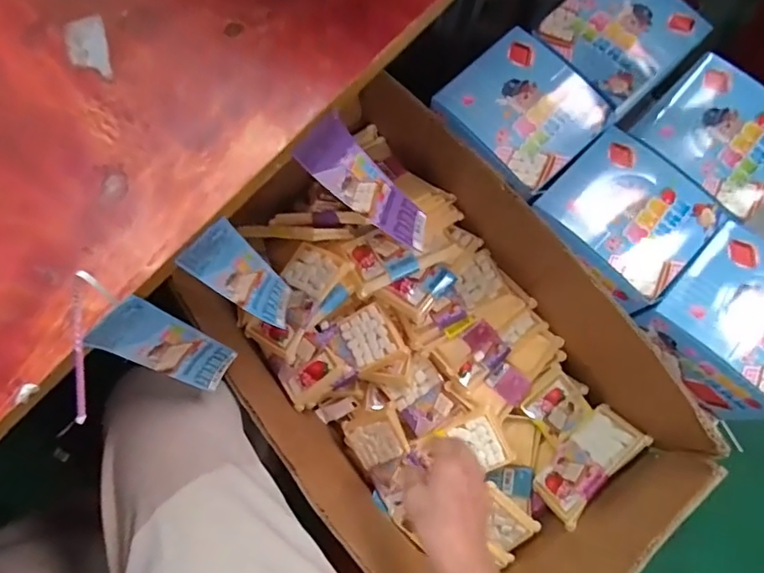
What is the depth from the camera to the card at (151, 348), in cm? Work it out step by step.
Edges: (103, 318), (229, 365)
True span parallel to the image plane ≈ 9.1 cm
Span in pixels = √((229 − 103)² + (365 − 318)²) = 134 px
Focal length ≈ 530 px
Distance = focal length × true span / span in pixels = 530 × 9.1 / 134 = 36.0 cm
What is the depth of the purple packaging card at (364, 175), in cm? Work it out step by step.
Edges: (311, 128), (421, 250)
True span parallel to the image plane ≈ 12.0 cm
Span in pixels = √((421 − 311)² + (250 − 128)²) = 164 px
Distance = focal length × true span / span in pixels = 530 × 12.0 / 164 = 38.8 cm
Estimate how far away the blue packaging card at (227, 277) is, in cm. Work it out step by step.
Edges: (178, 255), (285, 327)
True span parallel to the image plane ≈ 9.2 cm
Span in pixels = √((285 − 178)² + (327 − 255)²) = 129 px
Distance = focal length × true span / span in pixels = 530 × 9.2 / 129 = 37.8 cm
